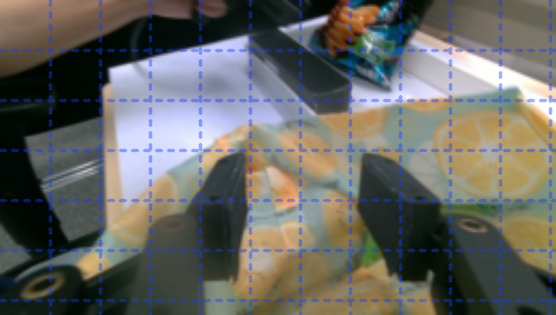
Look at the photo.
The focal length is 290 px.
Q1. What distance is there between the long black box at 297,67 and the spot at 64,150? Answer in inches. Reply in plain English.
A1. Measured in 3D, the distance from the long black box at 297,67 to the spot at 64,150 is 60.0 in.

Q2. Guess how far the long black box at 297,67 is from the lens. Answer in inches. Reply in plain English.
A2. The z-distance from the camera to the long black box at 297,67 is 13.5 in.

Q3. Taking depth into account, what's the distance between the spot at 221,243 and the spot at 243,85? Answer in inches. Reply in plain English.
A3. The direct distance between the spot at 221,243 and the spot at 243,85 works out to 14.9 in.

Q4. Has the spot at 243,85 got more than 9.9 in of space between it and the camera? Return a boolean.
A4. true

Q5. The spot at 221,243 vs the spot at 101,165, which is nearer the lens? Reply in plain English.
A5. Looking at the spot at 221,243 and the spot at 101,165, what sits nearer the lens is the spot at 221,243.

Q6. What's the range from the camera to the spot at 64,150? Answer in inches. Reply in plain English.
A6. The distance between the camera and the spot at 64,150 comes out to 55.5 in.

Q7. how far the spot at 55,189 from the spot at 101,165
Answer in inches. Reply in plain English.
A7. distance from the spot at 55,189 to the spot at 101,165 is roughly 7.9 in

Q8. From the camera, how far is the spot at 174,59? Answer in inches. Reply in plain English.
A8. Measured from the camera, the spot at 174,59 is 19.9 in away.

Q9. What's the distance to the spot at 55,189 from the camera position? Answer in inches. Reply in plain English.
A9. The spot at 55,189 lies at roughly 48.6 in from the camera.

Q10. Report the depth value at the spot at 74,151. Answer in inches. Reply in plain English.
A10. Relative to the camera, the spot at 74,151 sits at a depth of 55.1 in.

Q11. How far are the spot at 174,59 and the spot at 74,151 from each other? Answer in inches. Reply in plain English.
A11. The spot at 174,59 and the spot at 74,151 are 48.2 in apart.

